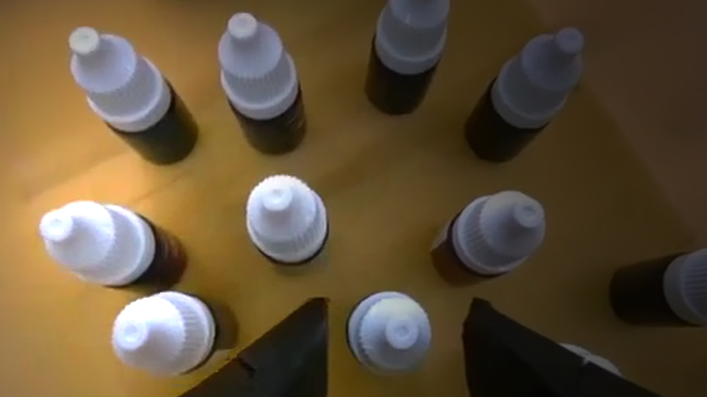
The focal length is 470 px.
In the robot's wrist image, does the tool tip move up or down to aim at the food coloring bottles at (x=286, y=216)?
up

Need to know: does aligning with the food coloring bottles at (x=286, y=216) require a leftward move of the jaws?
yep

